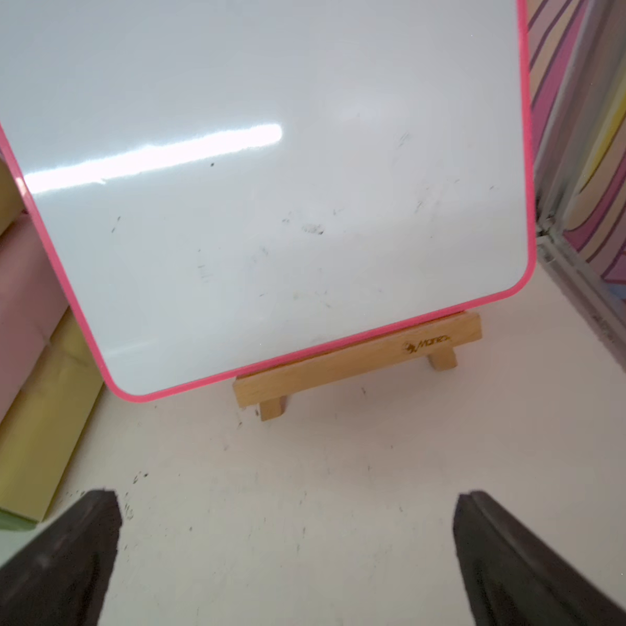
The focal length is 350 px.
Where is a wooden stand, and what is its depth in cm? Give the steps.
Pixel: (356, 360)
Endpoints: (237, 404), (482, 332)
Span in pixels = sqrt((482 - 237)^2 + (404 - 332)^2) = 255 px
Physical span ≈ 19.4 cm
Distance = focal length * physical span / span in pixels = 350 * 19.4 / 255 = 26.6 cm
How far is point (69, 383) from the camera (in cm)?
30.7
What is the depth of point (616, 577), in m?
0.207
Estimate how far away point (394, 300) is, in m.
0.279
